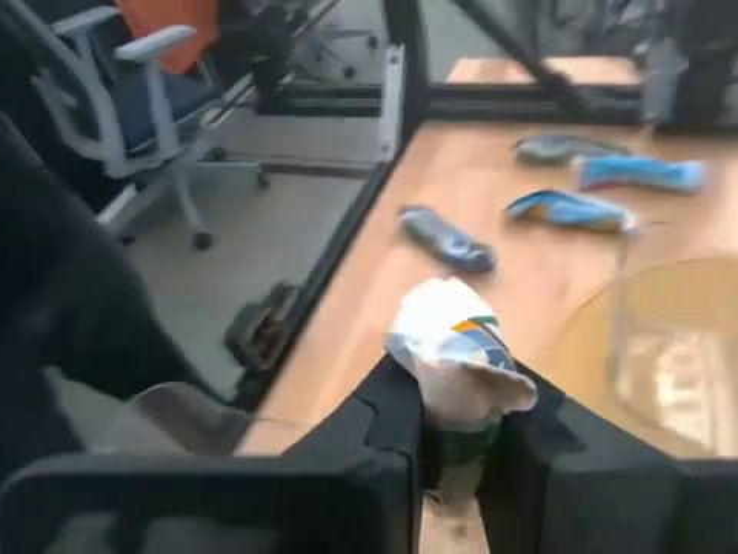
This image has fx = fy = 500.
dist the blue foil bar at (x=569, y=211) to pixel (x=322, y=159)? Around 72 in, point to point.
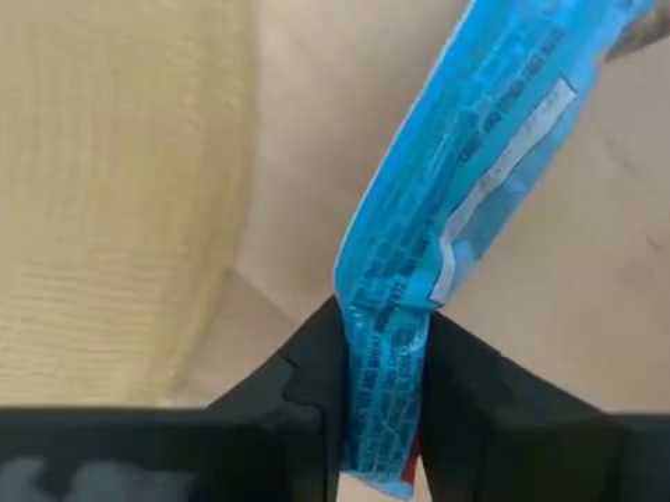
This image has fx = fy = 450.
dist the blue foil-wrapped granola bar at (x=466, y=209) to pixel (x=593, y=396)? Around 4 in, point to point.
